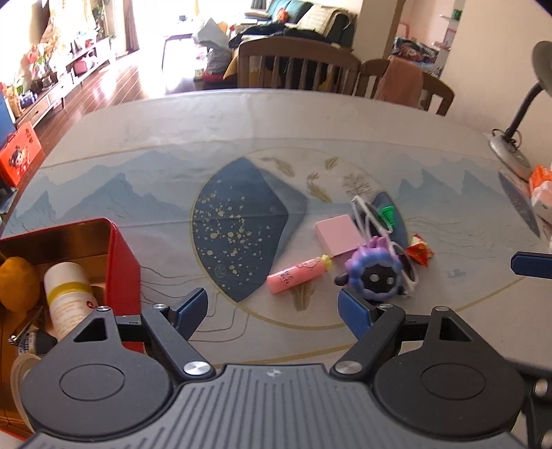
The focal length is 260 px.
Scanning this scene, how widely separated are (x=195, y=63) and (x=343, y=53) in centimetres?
210.6

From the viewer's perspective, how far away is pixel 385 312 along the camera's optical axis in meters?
0.10

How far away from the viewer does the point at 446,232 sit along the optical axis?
28.9 centimetres

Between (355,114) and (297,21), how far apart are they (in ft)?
8.27

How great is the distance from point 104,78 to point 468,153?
3.92 meters

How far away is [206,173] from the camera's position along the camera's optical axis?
0.31 m

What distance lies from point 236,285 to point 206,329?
0.158 ft

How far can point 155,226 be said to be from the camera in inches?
10.02

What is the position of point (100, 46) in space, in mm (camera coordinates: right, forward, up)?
(-2463, 2339, 2629)

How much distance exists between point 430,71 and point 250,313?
3.53 m

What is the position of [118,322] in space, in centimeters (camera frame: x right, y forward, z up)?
(-6.3, 8.8, -3.7)

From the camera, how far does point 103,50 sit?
2.47 metres

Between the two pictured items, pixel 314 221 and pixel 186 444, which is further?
pixel 314 221

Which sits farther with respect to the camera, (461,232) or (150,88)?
(150,88)

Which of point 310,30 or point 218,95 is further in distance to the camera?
point 310,30

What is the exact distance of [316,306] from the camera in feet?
0.72

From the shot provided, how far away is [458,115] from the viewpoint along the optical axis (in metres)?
0.82

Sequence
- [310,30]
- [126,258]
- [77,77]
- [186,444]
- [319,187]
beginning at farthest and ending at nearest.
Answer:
[77,77] > [310,30] > [319,187] > [126,258] > [186,444]

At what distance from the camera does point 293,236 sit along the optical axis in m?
0.26

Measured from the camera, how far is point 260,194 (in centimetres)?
29.3

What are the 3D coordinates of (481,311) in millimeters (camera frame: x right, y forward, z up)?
(247, 220, -96)

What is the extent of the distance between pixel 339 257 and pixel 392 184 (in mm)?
157

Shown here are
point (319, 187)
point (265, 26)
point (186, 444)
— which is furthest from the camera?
point (265, 26)
